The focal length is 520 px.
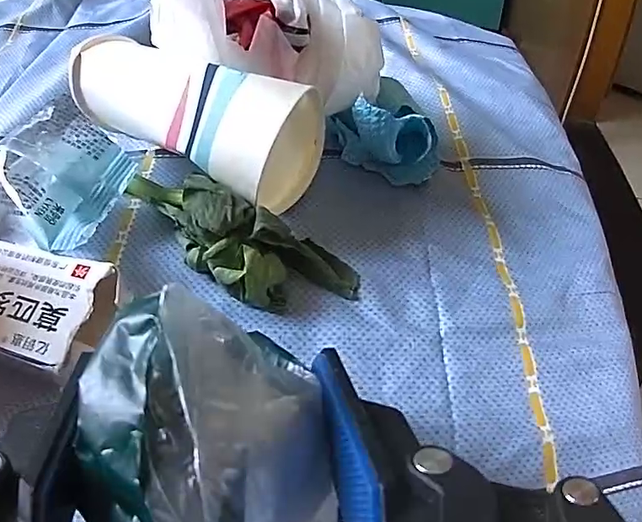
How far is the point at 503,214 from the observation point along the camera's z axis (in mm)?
232

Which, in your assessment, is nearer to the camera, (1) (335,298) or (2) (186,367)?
(2) (186,367)

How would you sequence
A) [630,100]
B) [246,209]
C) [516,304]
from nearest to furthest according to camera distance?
[246,209], [516,304], [630,100]

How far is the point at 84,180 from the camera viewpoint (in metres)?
0.18

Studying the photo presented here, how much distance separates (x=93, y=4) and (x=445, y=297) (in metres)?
0.36

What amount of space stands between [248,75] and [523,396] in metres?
0.15

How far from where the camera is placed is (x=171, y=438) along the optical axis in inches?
2.97

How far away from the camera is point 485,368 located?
0.573 feet

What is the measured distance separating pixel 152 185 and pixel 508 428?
15.7 cm

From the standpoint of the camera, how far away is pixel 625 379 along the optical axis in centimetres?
17.6

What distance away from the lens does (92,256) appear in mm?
186

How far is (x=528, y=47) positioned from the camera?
1361 mm

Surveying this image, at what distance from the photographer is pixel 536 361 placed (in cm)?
17.9

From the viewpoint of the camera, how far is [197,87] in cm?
16.8

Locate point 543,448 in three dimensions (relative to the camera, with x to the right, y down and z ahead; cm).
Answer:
(7.7, 6.2, 15.5)

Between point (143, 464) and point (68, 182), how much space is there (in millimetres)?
137

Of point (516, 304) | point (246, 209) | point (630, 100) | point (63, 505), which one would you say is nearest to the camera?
point (63, 505)

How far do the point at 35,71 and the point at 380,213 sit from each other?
0.24m

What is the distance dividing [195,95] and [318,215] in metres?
0.07

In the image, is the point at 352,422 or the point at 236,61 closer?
the point at 352,422

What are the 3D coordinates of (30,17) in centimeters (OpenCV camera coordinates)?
(-22.4, -19.6, 33.2)

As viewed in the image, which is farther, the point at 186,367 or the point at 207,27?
the point at 207,27

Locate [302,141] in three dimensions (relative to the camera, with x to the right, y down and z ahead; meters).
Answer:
(-0.006, -0.044, 0.188)
